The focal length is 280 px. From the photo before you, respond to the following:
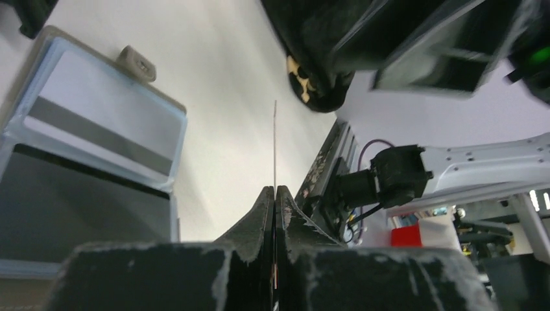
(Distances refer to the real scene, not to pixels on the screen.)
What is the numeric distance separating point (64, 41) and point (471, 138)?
0.808 meters

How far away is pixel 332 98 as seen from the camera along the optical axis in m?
0.562

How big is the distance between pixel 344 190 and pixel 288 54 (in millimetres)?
264

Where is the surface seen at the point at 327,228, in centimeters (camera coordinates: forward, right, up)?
(42.1, 7.1, -10.8)

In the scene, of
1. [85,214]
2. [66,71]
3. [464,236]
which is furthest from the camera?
[464,236]

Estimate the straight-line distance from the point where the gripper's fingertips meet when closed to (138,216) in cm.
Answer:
8.2

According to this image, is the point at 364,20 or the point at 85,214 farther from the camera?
the point at 364,20

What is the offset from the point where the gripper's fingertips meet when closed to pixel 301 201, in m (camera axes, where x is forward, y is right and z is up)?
(0.245, 0.033, -0.045)

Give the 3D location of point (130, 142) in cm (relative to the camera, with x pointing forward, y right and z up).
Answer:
(18.0, -9.7, 0.9)

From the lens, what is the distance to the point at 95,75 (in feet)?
0.565

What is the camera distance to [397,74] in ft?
0.481

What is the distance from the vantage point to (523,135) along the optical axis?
649 millimetres

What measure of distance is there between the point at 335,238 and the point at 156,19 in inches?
14.47

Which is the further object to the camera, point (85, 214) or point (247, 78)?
point (247, 78)

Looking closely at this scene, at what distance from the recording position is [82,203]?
137 mm

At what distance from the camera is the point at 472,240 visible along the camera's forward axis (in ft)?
3.960

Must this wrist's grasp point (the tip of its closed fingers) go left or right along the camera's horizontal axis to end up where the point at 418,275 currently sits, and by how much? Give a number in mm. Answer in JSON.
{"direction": "right", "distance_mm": 17}

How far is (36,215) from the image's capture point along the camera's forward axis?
0.119 meters

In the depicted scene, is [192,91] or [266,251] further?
[192,91]

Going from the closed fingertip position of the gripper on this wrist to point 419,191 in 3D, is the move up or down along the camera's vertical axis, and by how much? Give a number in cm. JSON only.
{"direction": "down", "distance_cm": 3.6}

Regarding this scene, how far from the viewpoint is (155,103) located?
0.205 m

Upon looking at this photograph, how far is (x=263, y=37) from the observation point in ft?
1.460

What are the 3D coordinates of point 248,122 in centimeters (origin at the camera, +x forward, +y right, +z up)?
(33.2, -3.7, 4.0)

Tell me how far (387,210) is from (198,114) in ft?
2.394

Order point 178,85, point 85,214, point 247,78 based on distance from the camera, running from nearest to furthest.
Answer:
point 85,214, point 178,85, point 247,78

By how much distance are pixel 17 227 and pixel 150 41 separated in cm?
17.6

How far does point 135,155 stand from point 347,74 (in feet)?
1.527
